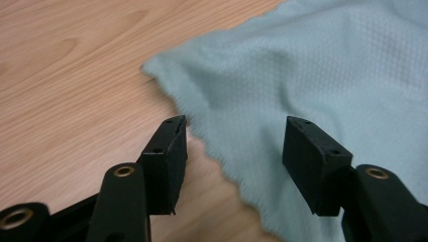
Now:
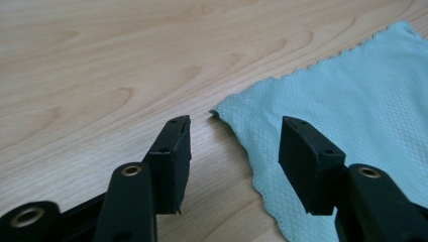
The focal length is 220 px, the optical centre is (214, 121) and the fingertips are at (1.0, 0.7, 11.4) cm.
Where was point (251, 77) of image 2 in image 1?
[200, 13]
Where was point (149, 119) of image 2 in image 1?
[91, 64]
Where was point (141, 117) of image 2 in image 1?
[84, 63]
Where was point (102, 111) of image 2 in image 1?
[47, 61]
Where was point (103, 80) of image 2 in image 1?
[49, 34]
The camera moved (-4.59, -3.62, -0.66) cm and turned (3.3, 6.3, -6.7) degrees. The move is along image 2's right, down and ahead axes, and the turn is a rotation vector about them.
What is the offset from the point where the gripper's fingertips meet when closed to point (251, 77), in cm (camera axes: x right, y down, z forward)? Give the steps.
In image 1: (200, 13)
Lens distortion: small
Corrected for the turn = (200, 13) rotated by (-3.3, -6.3, 6.7) degrees = (188, 25)
Shift in x = 188 - 251 = -63 px
Pixels from centre = 188 - 214 = -26 px
Depth = (focal length * move right - pixels from centre * move ahead) / shift = (220 * (-4.59) - (-26) * (-0.66)) / (-63) = (-1009.8 - 17.16) / (-63) = -1026.96 / (-63) = 16.3 cm
Right of the camera = (x - centre x) * depth / focal length = (251 - 214) * 16.3 / 220 = 2.7 cm
Down from the camera = (y - centre y) * depth / focal length = (77 - 121) * 16.3 / 220 = -3.3 cm
Offset = (right, down, depth) - fingertips = (2.7, -3.3, 16.3) - (1.0, 0.7, 11.4) = (1.7, -4.0, 4.9) cm
If I closed now, would that point be between the fingertips? no
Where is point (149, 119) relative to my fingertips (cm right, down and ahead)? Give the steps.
In image 1: (91, 64)
Lens distortion: small
Corrected for the turn = (91, 64) rotated by (-3.3, -6.3, 6.7) degrees = (67, 58)
Shift in x = 67 - 149 = -82 px
Pixels from centre = 67 - 214 = -147 px
Depth = (focal length * move right - pixels from centre * move ahead) / shift = (220 * (-4.59) - (-147) * (-0.66)) / (-82) = (-1009.8 - 97.02) / (-82) = -1106.82 / (-82) = 13.5 cm
Right of the camera = (x - centre x) * depth / focal length = (149 - 214) * 13.5 / 220 = -4.0 cm
Down from the camera = (y - centre y) * depth / focal length = (119 - 121) * 13.5 / 220 = -0.1 cm
Offset = (right, down, depth) - fingertips = (-4.0, -0.1, 13.5) - (1.0, 0.7, 11.4) = (-5.0, -0.8, 2.1) cm
If I closed now, would that point be between the fingertips? no
